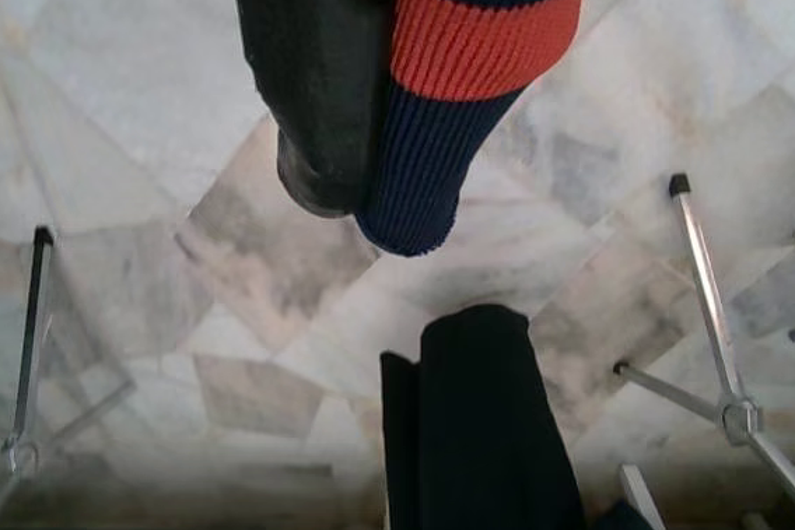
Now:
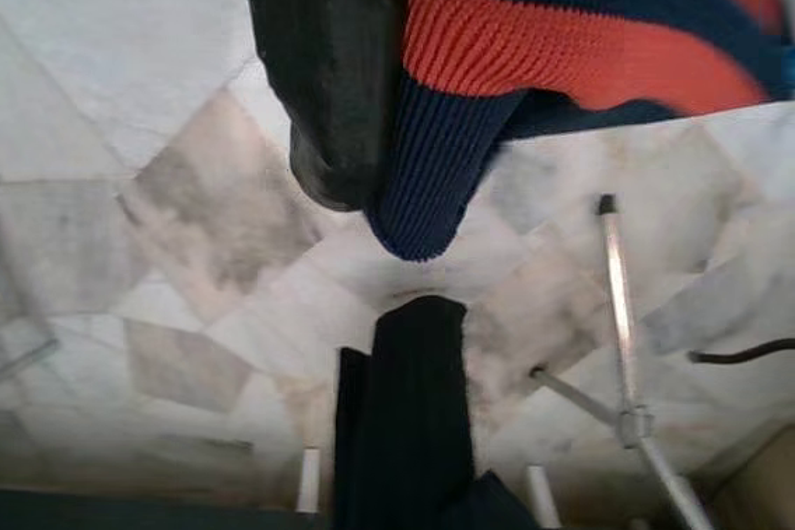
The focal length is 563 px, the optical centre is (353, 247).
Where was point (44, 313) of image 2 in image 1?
[117, 357]
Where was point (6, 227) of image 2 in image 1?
[74, 278]
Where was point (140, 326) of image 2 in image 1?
[210, 360]
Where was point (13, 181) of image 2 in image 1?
[76, 233]
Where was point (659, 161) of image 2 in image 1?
[733, 131]
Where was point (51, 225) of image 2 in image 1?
[115, 272]
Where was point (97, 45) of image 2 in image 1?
[139, 92]
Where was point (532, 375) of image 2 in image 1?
[616, 371]
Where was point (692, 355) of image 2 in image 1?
[792, 334]
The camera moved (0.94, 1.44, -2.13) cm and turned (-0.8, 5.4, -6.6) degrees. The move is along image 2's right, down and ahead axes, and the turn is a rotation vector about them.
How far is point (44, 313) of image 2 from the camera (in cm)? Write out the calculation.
In image 1: (117, 357)
Lens distortion: small
Without the rotation = (117, 357) rotated by (0.8, -5.4, 6.6) degrees = (41, 322)
Disparity in y = 322 - 313 = 9 px, too small to triangulate
Depth by eye ≈ 114.0 cm
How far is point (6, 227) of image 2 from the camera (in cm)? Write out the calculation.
In image 1: (74, 278)
Lens distortion: small
Without the rotation = (74, 278) rotated by (0.8, -5.4, 6.6) degrees = (3, 234)
Disparity in y = 234 - 227 = 7 px, too small to triangulate
Depth by eye ≈ 100.4 cm
